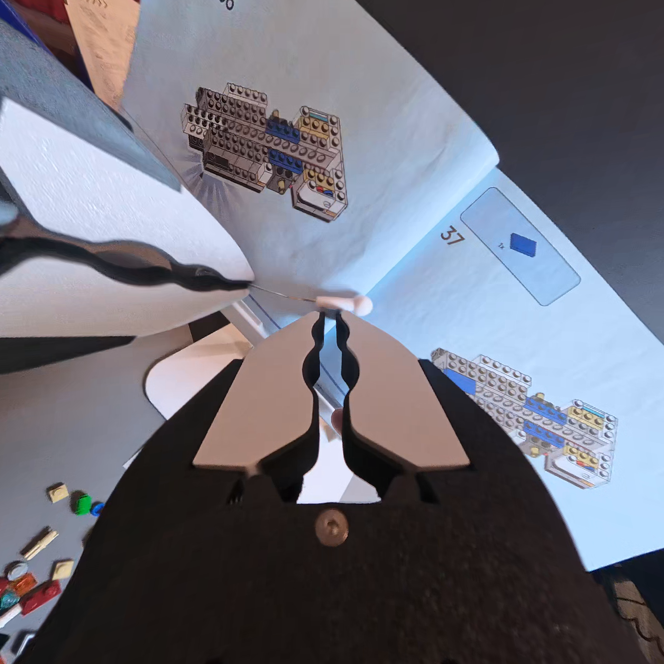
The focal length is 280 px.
Prompt: For this photo, is the bench near <90, 413> or the open booklet near <413, 162> closer to the camera?
Response: The open booklet

Prompt: Range to the point at <491, 107>?
Response: Around 0.12 meters

Prompt: Find the depth of the point at <405, 112>.
Response: Around 0.12 meters

Prompt: The point at <251, 480> is how far from the camera?
Response: Around 0.06 meters

Prompt: Which is nearer to the camera, would you say: the point at <89, 338> or the point at <270, 118>?
Response: The point at <89, 338>

Prompt: Which lies at the greater depth: the point at <652, 598> or the point at <534, 65>?
Response: The point at <652, 598>

